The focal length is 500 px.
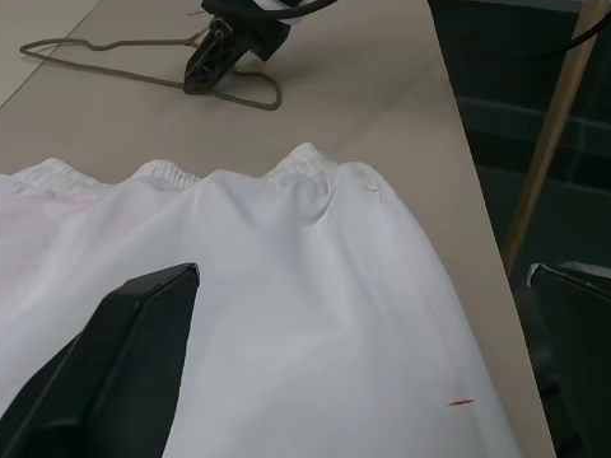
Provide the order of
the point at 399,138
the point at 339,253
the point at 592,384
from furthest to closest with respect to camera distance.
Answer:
the point at 399,138
the point at 339,253
the point at 592,384

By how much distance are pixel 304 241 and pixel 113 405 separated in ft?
0.73

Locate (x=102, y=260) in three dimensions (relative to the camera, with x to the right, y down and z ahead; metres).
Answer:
(-0.108, 0.017, 0.269)

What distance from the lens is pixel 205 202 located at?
11.05 inches

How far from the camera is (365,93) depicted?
16.08 inches

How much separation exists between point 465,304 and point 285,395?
4.06 inches

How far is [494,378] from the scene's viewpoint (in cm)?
22.0

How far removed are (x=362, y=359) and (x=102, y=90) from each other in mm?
345

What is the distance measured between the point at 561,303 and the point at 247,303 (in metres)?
0.18

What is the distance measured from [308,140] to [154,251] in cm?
15.1

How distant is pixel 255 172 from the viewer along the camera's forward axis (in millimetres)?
346

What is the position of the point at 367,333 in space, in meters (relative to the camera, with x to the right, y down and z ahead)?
(0.029, 0.050, 0.235)

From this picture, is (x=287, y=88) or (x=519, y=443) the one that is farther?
(x=287, y=88)

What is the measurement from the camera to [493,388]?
0.684 ft

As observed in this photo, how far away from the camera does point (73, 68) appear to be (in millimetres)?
478

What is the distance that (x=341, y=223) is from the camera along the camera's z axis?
294 millimetres

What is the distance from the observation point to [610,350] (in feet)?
0.24

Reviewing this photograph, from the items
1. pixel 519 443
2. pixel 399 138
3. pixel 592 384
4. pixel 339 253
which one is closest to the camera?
pixel 592 384

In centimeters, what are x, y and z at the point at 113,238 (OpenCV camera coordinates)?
(-10.6, 0.6, 28.1)

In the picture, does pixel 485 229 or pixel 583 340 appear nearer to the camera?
pixel 583 340

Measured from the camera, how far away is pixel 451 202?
30.9 cm

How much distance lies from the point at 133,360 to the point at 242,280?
19.5 cm

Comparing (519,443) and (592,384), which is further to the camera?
(519,443)
